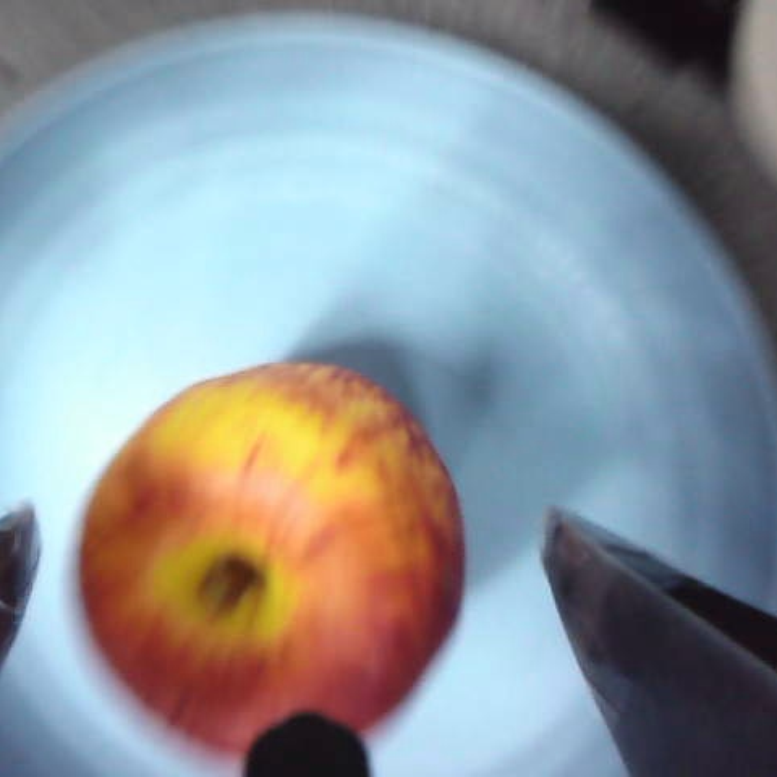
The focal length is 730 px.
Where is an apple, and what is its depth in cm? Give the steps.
Position in the image: (271, 554)
Edges: (81, 587), (459, 523)
Span in pixels = √((459 - 81)² + (587 - 523)²) = 383 px
Real span ≈ 6.0 cm
Depth = focal length × real span / span in pixels = 730 × 6.0 / 383 = 11.4 cm
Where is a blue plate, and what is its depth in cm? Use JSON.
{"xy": [368, 195], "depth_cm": 16.4}
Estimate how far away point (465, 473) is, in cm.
16.6
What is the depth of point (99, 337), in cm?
18.0
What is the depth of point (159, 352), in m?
0.179
